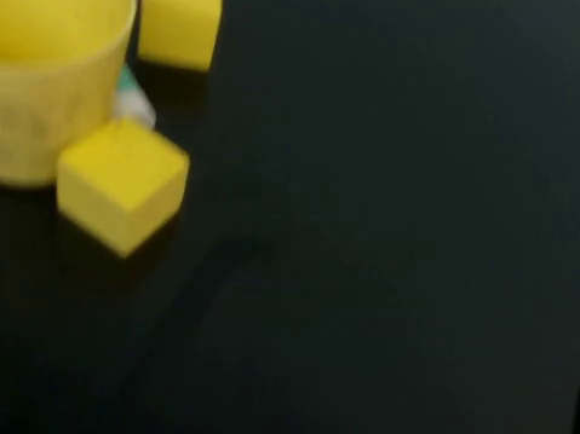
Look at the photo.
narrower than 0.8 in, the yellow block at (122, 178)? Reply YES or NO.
NO.
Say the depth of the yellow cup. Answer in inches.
The camera is 11.6 in from the yellow cup.
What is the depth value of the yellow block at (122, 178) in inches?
11.1 in, roughly.
